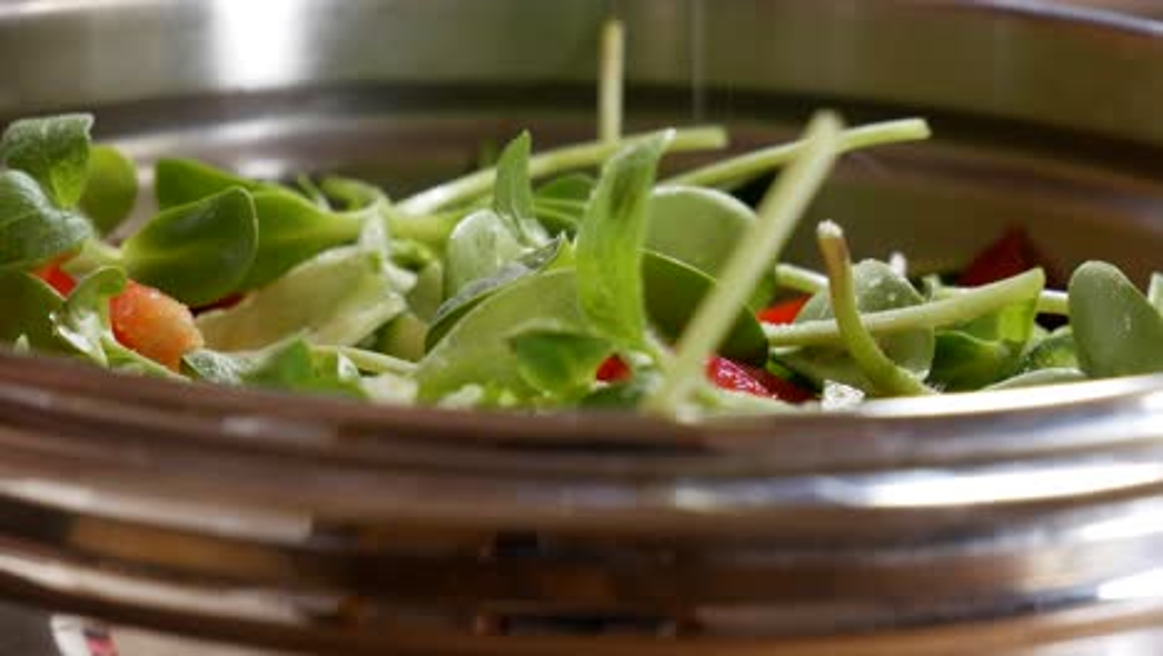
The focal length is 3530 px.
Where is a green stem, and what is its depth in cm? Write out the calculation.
Pixel: (555, 167)
Endpoints: (396, 207), (721, 127)
Apparent span = √((721 - 396)² + (207 - 127)²) = 335 px
Real span ≈ 5.2 cm
Distance from the camera = focal length × real span / apparent span = 3530 × 5.2 / 335 = 54.8 cm
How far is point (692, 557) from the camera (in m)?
0.320
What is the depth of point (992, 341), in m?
0.460
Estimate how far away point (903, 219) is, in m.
0.561
